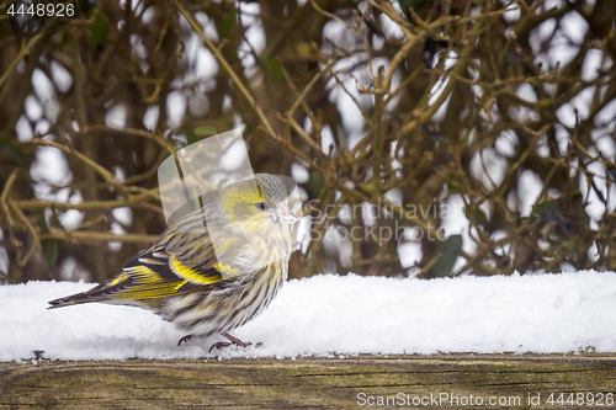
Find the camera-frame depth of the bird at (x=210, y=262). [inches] 14.4
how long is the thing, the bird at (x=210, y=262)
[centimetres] 11.3
